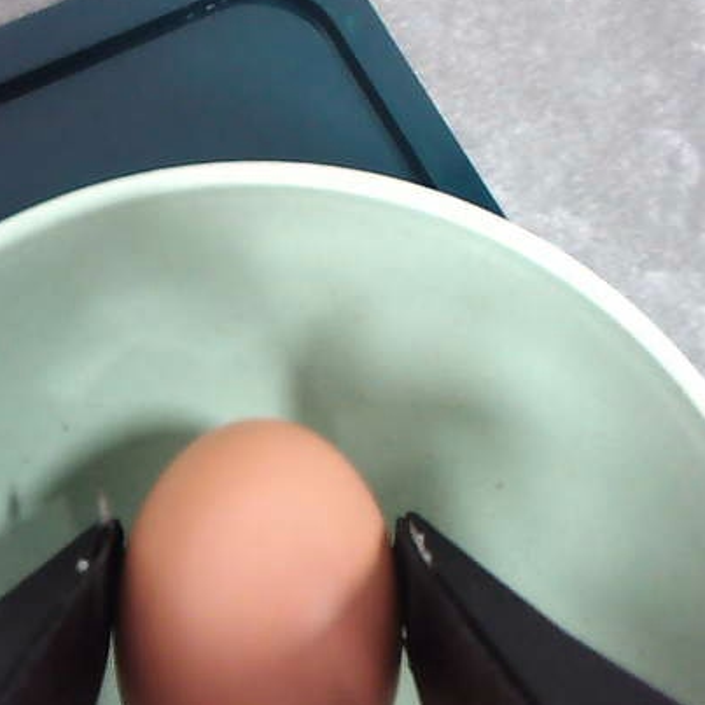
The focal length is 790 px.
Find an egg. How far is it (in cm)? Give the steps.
Pixel: (256, 635)
Edges: (119, 595), (396, 595)
Span in the image = 396 − 119 = 277 px
Physical span ≈ 3.9 cm
Depth = focal length × physical span / span in the image = 790 × 3.9 / 277 = 11.1 cm
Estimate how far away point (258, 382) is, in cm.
14.0
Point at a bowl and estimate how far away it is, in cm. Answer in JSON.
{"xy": [27, 382], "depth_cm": 12.0}
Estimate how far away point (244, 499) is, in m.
0.112
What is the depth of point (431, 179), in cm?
16.7
